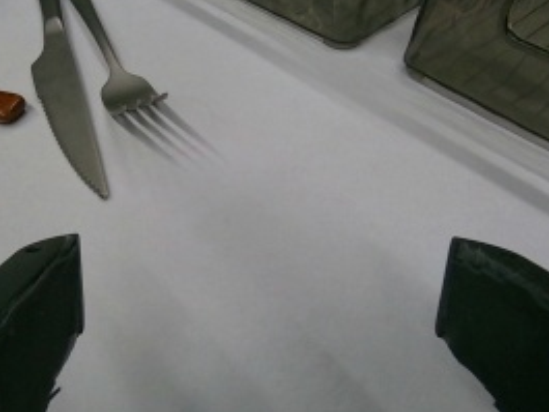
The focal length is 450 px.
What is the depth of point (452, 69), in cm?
18.5
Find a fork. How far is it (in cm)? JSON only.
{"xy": [129, 94], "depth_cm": 20.1}
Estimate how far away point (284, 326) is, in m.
0.134
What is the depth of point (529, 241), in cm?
14.8
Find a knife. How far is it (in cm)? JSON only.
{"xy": [54, 69], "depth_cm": 21.5}
